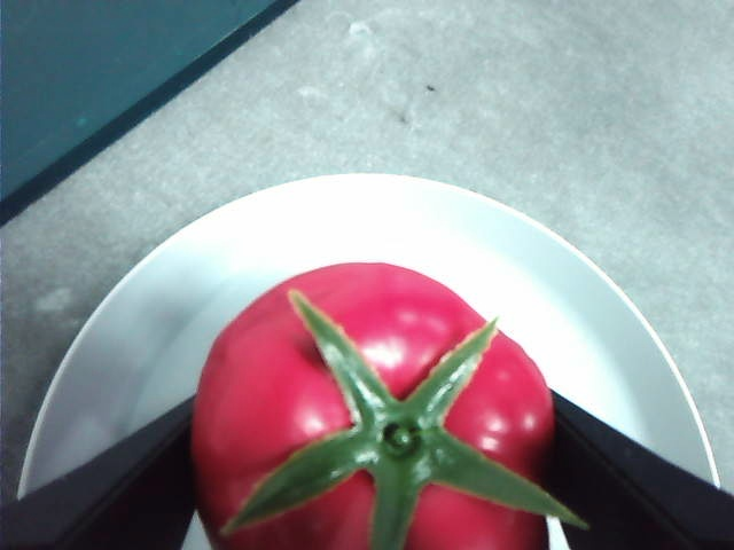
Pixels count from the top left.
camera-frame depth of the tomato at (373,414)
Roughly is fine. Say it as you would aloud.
ten centimetres
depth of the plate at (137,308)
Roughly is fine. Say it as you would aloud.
sixteen centimetres
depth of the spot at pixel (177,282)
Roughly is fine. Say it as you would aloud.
sixteen centimetres
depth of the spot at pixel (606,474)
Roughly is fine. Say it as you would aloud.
nine centimetres
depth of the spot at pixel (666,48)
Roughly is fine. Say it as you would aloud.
twenty-eight centimetres
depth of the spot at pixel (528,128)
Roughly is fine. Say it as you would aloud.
twenty-four centimetres
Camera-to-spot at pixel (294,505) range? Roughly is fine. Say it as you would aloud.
nine centimetres
